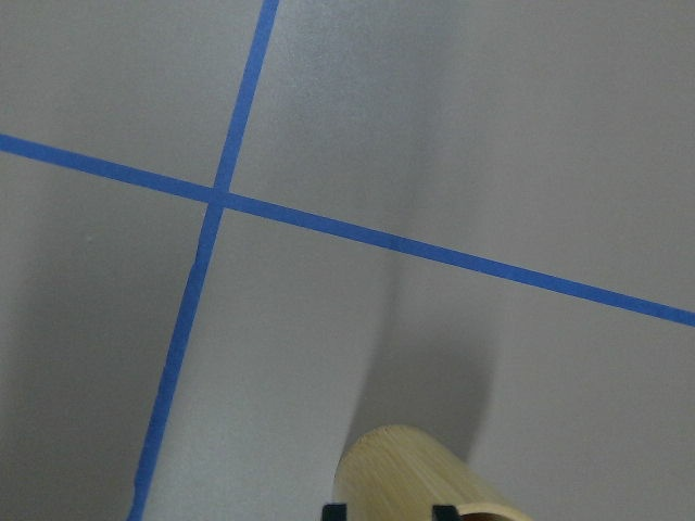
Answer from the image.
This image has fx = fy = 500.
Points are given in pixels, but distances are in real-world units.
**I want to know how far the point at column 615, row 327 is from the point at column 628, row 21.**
That's roughly 23 centimetres.

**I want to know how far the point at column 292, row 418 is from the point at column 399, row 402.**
Approximately 7 centimetres.

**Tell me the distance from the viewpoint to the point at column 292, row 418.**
It's 32 centimetres away.

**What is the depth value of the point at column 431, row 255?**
Its depth is about 34 centimetres.

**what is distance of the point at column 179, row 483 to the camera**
Somewhere near 31 centimetres.

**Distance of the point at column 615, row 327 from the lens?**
It's about 36 centimetres away.

